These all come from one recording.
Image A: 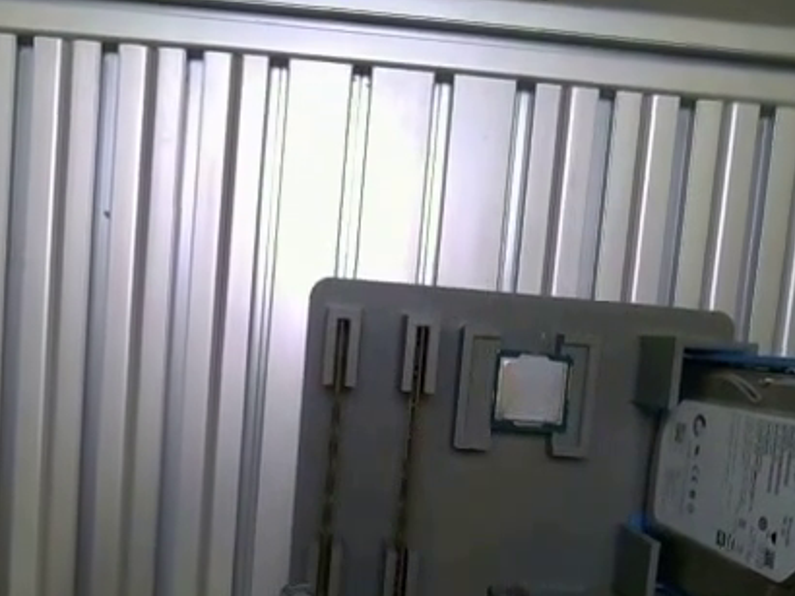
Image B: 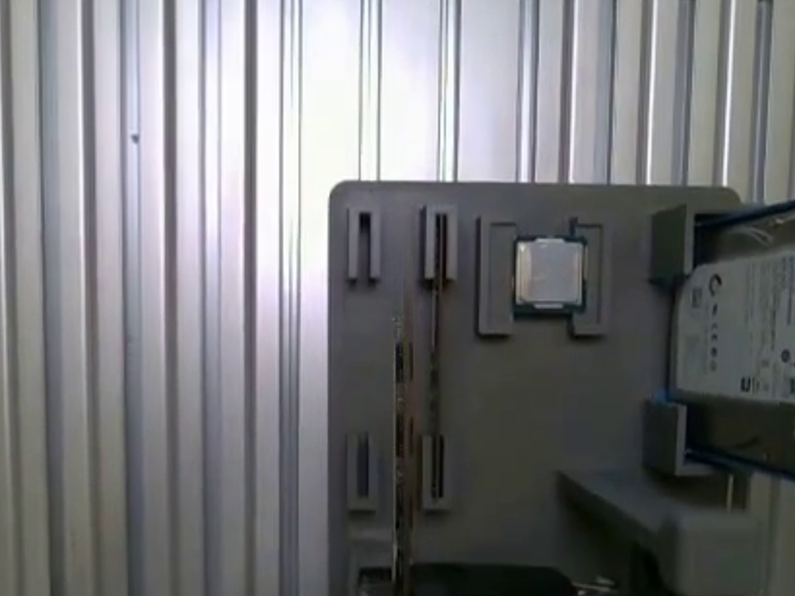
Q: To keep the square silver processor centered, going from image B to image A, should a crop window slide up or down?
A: down
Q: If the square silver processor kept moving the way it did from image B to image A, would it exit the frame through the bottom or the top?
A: the bottom
